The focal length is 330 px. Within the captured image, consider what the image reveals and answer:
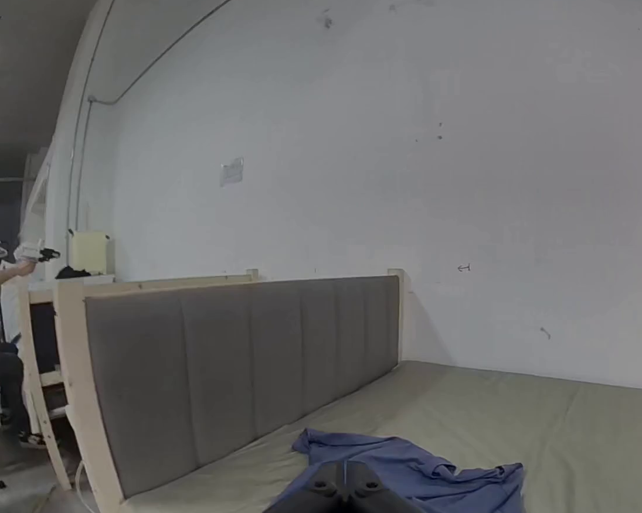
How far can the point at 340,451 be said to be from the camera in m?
0.583

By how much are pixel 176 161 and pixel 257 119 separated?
2.983ft

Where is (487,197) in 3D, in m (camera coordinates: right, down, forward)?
(0.623, -0.246, 1.163)

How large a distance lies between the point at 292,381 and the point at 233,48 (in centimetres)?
237.1

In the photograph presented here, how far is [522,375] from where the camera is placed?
3.300ft

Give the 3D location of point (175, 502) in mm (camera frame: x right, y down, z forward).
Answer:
(-257, 395, 417)

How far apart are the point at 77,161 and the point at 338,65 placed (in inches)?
129.55

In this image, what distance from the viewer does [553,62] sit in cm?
98.4

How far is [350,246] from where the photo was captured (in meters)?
1.514

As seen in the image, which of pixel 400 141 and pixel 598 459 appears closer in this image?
pixel 598 459

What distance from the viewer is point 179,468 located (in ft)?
1.636

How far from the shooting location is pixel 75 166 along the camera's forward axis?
315.4 centimetres

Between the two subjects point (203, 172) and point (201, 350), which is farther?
point (203, 172)

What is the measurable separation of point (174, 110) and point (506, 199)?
2605 millimetres

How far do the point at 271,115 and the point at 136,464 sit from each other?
181.9 cm

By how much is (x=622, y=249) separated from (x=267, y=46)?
2.189m

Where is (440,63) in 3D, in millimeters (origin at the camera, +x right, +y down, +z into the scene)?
(493, -878, 1276)

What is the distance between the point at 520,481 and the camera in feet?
1.363

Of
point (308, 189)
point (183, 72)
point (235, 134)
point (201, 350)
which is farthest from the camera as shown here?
point (183, 72)

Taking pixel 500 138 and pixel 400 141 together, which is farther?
pixel 400 141

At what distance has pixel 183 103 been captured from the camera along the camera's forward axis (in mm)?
2460

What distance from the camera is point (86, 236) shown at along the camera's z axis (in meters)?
2.949

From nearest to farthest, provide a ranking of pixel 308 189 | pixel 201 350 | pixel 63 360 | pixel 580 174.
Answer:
pixel 63 360
pixel 201 350
pixel 580 174
pixel 308 189
